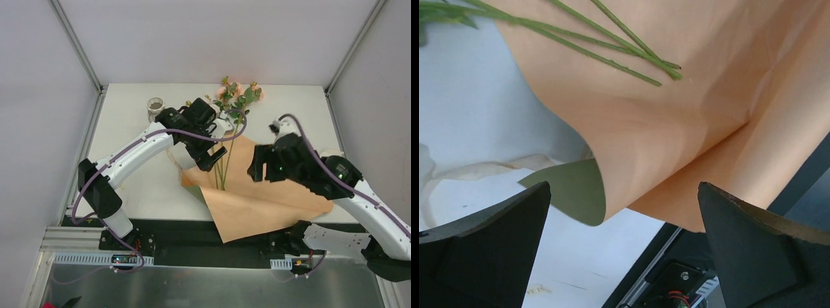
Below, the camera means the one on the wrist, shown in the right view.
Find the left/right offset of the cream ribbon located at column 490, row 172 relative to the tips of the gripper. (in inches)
7 inches left
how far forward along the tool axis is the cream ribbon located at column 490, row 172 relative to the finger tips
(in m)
0.11 meters
